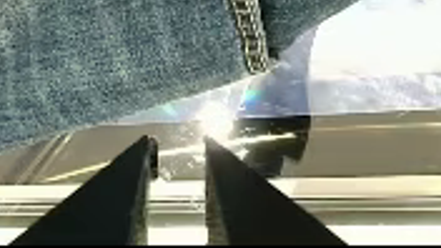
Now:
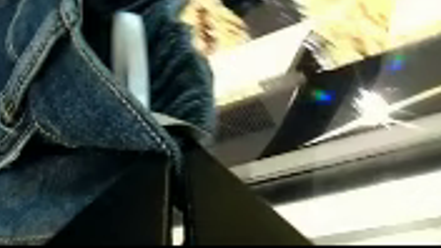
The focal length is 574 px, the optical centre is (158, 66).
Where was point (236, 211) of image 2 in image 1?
on the gripper
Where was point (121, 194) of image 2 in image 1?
on the gripper
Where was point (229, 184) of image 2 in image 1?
on the gripper
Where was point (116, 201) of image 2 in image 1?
on the gripper
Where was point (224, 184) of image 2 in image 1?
on the gripper
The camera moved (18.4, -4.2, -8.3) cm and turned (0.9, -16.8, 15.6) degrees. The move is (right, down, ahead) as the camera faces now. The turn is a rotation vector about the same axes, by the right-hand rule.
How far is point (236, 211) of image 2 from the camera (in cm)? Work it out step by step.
Match in image 1: it moves with the camera, so can't triangulate
Depth by eye ~ 13.8 cm
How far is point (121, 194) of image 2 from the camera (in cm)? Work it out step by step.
Match in image 1: it moves with the camera, so can't triangulate
Depth by eye ~ 14.7 cm
